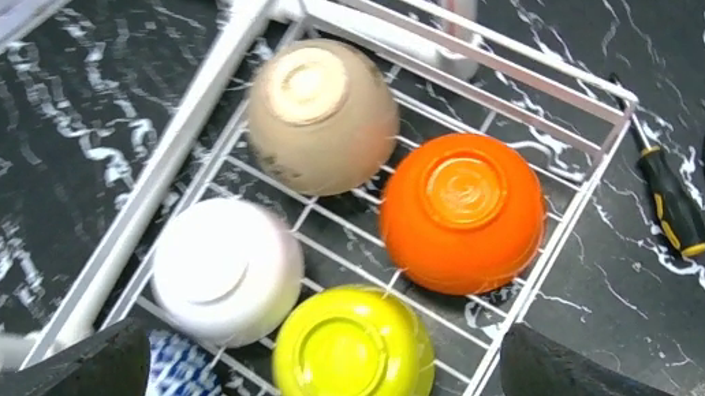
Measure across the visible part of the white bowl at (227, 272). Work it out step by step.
True size ≈ 10.2 cm
Edge pixels: (191, 336), (260, 206)
Size in pixels = sqrt((260 - 191)^2 + (336 - 206)^2) = 147 px
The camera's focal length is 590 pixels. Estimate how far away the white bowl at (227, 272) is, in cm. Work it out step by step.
Distance from the camera = focal length * true size / size in pixels = 590 * 10.2 / 147 = 40.9 cm
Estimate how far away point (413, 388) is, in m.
0.373
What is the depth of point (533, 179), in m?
0.392
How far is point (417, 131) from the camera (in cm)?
49.4
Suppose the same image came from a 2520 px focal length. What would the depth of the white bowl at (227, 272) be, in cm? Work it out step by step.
Distance from the camera = focal length * true size / size in pixels = 2520 * 10.2 / 147 = 174.9 cm
